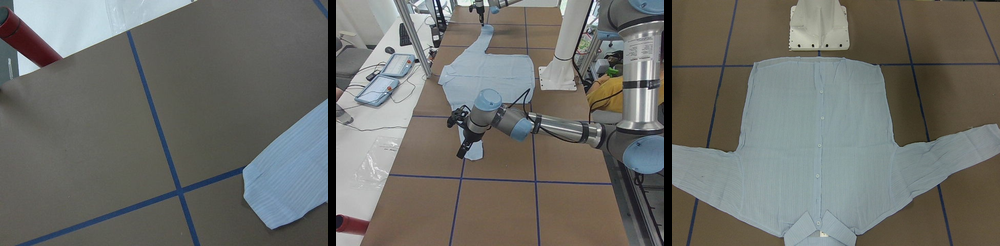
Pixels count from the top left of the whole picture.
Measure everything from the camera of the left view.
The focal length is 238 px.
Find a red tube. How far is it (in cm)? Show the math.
Position in the image: (28, 41)
Opposite edges: (16, 49), (33, 31)
Apparent size = √((33 - 16)² + (49 - 31)²) = 25 px
Actual size ≈ 6.0 cm
Distance = focal length · actual size / apparent size = 238 · 6.0 / 25 = 57.1 cm
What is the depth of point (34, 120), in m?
0.56
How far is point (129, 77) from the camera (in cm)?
54.1
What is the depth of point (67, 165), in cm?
50.7
